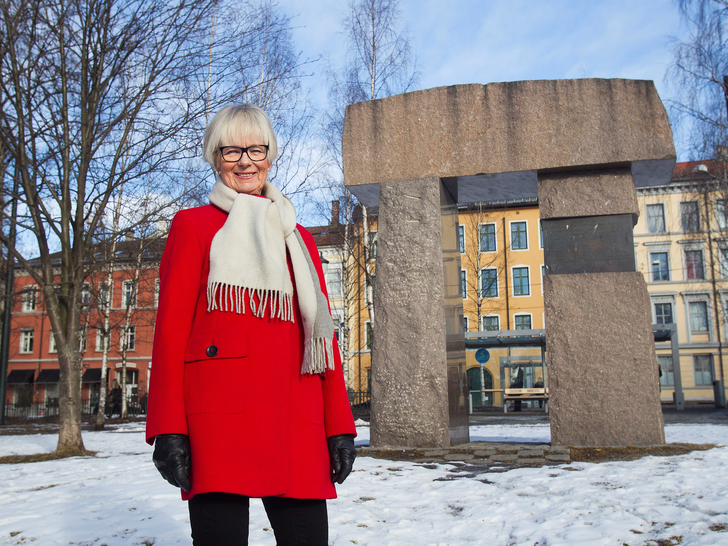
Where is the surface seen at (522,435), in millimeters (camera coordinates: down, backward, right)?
(2353, -8993, 2284)

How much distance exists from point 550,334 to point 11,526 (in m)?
4.86

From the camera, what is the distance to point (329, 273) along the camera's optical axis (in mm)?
36906

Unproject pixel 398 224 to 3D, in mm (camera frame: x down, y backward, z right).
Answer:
(-520, -6683, 365)

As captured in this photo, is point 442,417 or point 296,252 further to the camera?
point 442,417

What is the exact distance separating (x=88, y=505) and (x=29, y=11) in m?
6.58

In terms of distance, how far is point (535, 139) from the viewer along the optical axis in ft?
21.4

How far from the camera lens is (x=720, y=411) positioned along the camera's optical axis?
754 inches

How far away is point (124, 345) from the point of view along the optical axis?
21.8 metres

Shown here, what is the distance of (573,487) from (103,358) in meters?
18.9

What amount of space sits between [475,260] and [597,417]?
2620 cm

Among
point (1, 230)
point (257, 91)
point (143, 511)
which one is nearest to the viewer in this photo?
point (143, 511)

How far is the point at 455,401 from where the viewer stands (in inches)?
258

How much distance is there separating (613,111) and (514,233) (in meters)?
32.0

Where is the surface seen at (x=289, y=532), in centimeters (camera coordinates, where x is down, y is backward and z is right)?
(77, -187, -22)

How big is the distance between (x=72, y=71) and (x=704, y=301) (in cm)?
3825

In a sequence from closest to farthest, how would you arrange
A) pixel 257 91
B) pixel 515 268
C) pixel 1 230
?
1. pixel 1 230
2. pixel 257 91
3. pixel 515 268

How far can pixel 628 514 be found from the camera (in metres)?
3.68

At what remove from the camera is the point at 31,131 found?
819cm

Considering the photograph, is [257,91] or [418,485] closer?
[418,485]

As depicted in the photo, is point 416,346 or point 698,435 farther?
point 698,435

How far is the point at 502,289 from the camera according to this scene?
122 feet

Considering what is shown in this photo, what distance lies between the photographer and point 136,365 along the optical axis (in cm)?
3936
